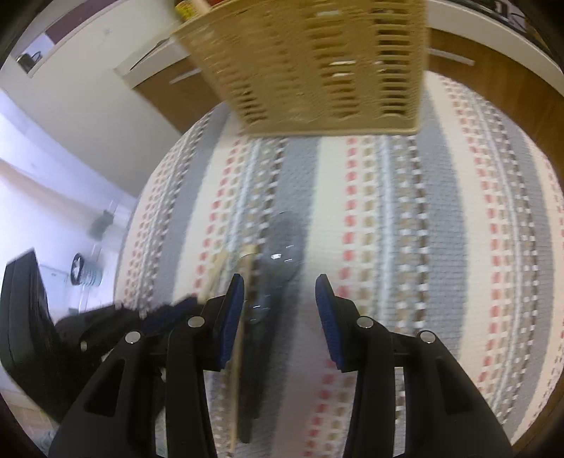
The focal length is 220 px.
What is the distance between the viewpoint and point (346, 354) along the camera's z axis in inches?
2.44

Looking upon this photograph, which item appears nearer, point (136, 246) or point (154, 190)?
point (136, 246)

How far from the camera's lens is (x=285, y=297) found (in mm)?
152

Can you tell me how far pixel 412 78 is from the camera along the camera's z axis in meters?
0.107

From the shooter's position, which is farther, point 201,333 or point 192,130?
point 192,130

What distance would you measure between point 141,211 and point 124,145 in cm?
36.5

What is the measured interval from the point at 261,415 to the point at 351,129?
0.254 m

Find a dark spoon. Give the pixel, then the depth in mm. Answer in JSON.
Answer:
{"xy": [278, 261], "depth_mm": 163}

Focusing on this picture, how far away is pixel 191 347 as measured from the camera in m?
0.062

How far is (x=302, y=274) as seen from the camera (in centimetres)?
15.4

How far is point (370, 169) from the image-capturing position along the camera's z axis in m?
0.162

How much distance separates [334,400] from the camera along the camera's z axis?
11.3cm

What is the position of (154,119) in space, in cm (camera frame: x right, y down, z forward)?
(-38.1, -33.1, 51.2)

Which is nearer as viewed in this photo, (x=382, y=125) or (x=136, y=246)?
(x=382, y=125)

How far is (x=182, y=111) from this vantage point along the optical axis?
0.506 metres

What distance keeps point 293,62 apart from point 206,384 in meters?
0.266

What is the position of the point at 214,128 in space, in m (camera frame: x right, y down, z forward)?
(-0.087, -0.132, 0.253)

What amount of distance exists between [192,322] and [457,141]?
0.240 meters
